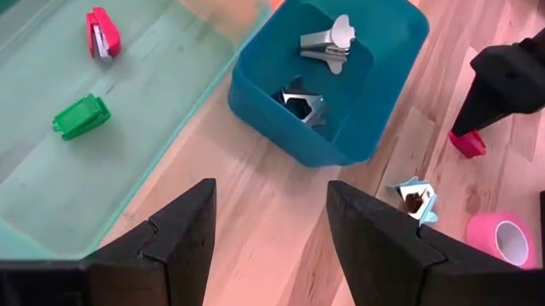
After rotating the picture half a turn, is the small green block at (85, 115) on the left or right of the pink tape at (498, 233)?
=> right
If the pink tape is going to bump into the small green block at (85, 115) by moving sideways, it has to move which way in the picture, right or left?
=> left
